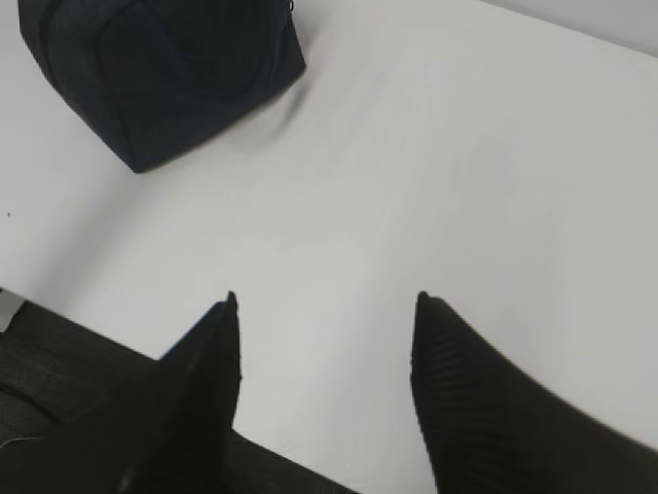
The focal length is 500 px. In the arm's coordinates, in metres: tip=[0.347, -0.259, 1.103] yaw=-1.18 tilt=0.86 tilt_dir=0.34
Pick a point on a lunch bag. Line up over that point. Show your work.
Lunch bag: pixel (166, 72)
Spot straight below the gripper: (297, 426)
Gap right in the image ≈ -0.114 m
Gap up in the image ≈ 0.271 m
Image right, in the arm's axes = (cos(yaw), sin(yaw)) = (cos(-1.18), sin(-1.18)) = (0.381, -0.925)
Image up, in the arm's axes = (-sin(yaw), cos(yaw)) = (0.925, 0.381)
Move = gap right · image right + gap up · image up = -0.114 · (0.381, -0.925) + 0.271 · (0.925, 0.381) = (0.207, 0.209) m
New position = tip + move = (0.347, -0.259) + (0.207, 0.209) = (0.554, -0.050) m
Length of the move = √(0.207² + 0.209²) = 0.294 m
Lined up before the move (within 0.02 m)? 0.294 ≥ 0.02, so no
